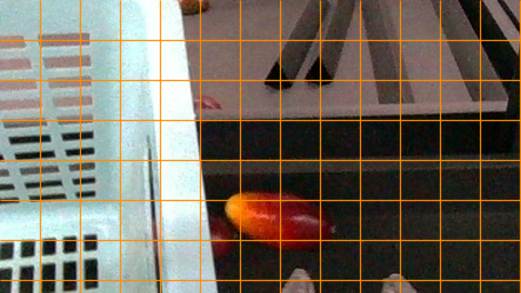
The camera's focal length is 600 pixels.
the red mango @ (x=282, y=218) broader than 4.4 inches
No.
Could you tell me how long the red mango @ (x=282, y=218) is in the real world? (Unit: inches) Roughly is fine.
5 inches.
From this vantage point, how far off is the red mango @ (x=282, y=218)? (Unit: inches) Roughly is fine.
The camera is 26 inches from the red mango @ (x=282, y=218).
